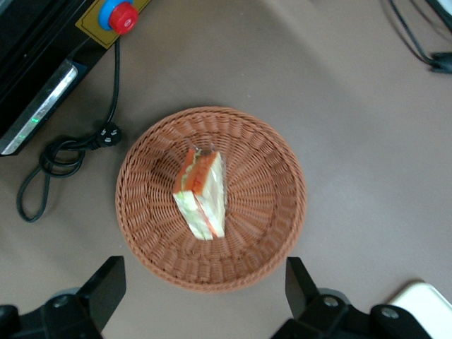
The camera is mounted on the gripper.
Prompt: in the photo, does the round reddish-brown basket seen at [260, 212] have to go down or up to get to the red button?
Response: Up

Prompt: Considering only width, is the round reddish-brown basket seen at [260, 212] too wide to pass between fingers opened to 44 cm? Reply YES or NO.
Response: NO

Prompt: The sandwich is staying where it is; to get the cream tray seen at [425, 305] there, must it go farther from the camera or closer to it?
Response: Closer

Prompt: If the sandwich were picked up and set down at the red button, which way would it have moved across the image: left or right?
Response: Left

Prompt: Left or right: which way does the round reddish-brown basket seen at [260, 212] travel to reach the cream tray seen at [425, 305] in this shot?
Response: Right

